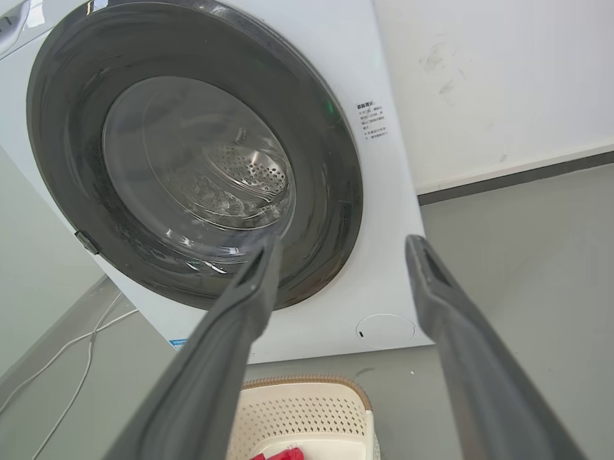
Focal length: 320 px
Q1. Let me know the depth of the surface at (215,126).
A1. 19.2 in

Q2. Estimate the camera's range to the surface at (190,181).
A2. 22.2 in

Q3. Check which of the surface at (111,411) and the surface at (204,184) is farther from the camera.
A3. the surface at (111,411)

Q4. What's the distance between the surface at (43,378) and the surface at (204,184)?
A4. 41.7 in

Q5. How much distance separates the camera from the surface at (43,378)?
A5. 43.5 in

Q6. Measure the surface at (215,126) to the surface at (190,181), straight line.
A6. 4.8 in

